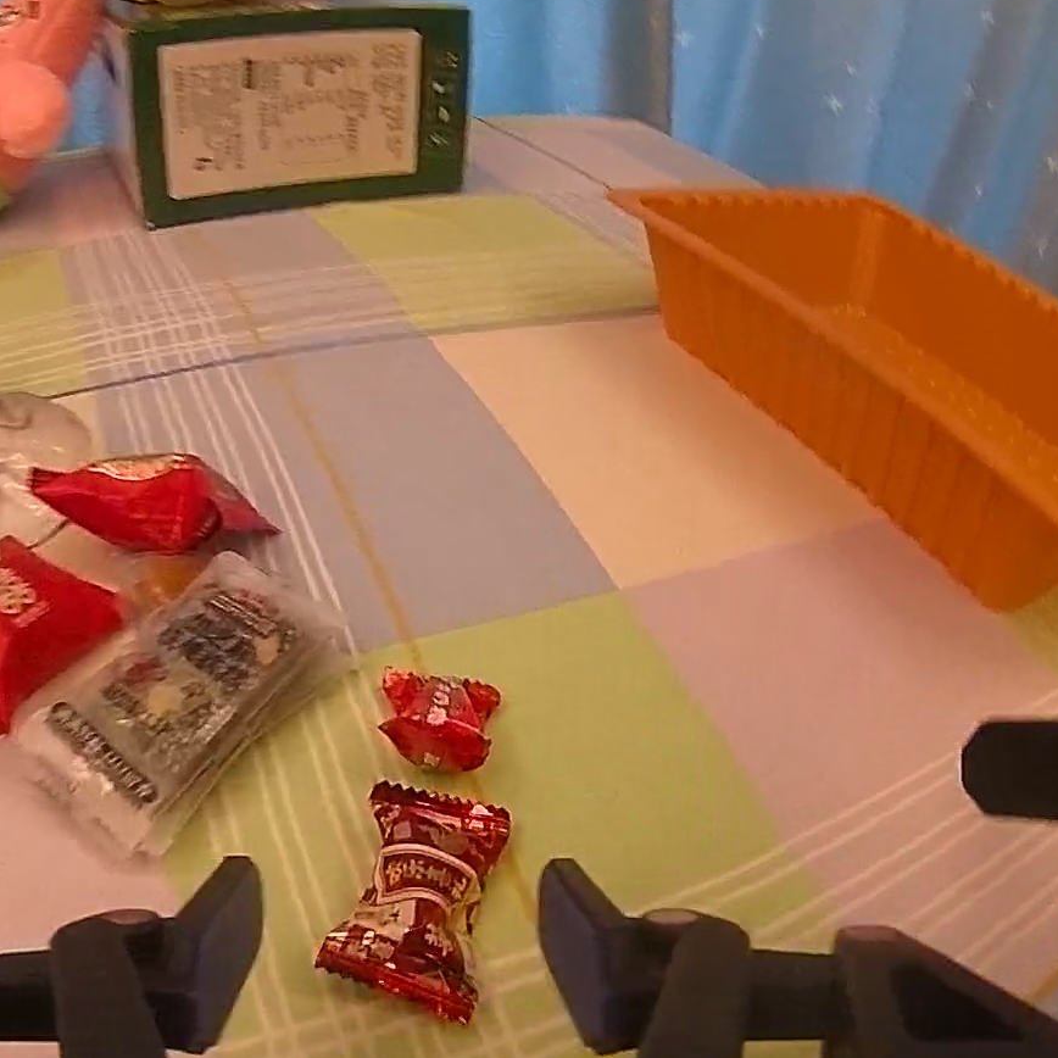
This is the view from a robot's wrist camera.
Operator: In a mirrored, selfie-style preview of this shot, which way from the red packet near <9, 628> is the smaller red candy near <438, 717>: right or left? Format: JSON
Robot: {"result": "left"}
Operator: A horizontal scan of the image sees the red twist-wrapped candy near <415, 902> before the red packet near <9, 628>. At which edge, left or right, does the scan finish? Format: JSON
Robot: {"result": "left"}
